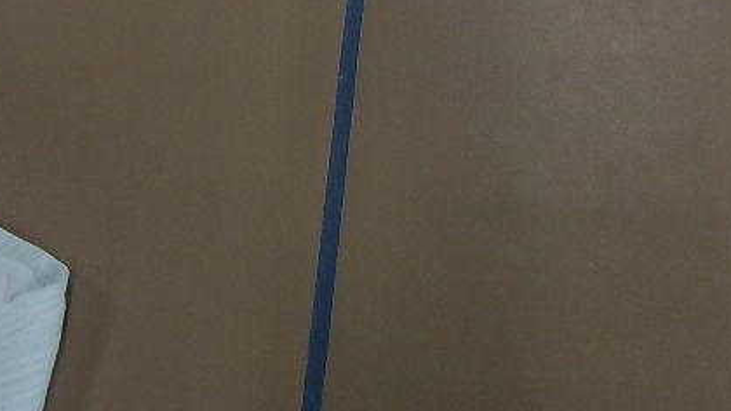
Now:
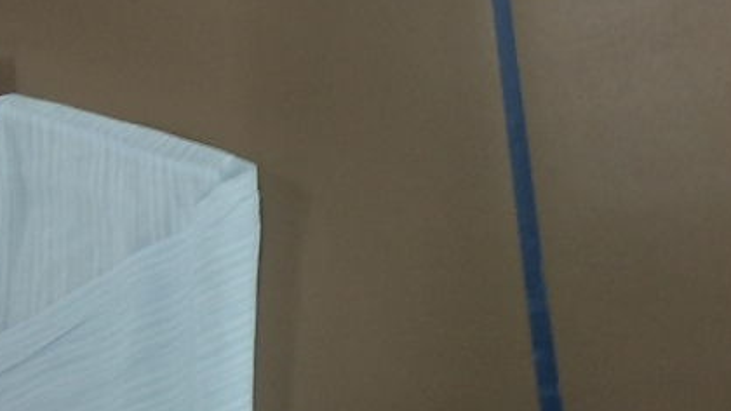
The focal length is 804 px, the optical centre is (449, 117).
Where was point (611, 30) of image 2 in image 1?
[439, 191]
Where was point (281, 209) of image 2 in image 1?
[86, 320]
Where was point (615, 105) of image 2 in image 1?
[425, 271]
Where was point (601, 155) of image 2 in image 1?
[401, 321]
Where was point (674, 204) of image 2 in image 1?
[458, 385]
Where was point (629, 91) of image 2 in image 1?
[442, 258]
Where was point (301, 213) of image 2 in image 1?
[105, 328]
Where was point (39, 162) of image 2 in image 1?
out of view
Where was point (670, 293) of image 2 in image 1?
out of view
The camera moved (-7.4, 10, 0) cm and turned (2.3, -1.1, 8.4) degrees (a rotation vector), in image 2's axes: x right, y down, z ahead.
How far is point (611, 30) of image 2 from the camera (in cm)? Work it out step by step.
Same point in image 1: (439, 191)
Lens distortion: small
Without the rotation = (439, 191) rotated by (-2.3, 1.1, -8.4) degrees = (468, 223)
Shift in y = 223 − 30 = 193 px
Pixels from centre = 223 − 117 = 106 px
Depth = (focal length × move down − pixels from centre × move ahead) ÷ shift = (804 × 10 − 106 × 0) ÷ 193 = (8040 − 0) ÷ 193 = 8040 ÷ 193 = 41.7 cm
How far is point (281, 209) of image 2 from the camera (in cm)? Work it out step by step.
Same point in image 1: (86, 320)
Lens distortion: small
Without the rotation = (86, 320) rotated by (-2.3, 1.1, -8.4) degrees = (136, 403)
Shift in y = 403 − 209 = 194 px
Pixels from centre = 403 − 117 = 286 px
Depth = (focal length × move down − pixels from centre × move ahead) ÷ shift = (804 × 10 − 286 × 0) ÷ 194 = (8040 − 0) ÷ 194 = 8040 ÷ 194 = 41.4 cm
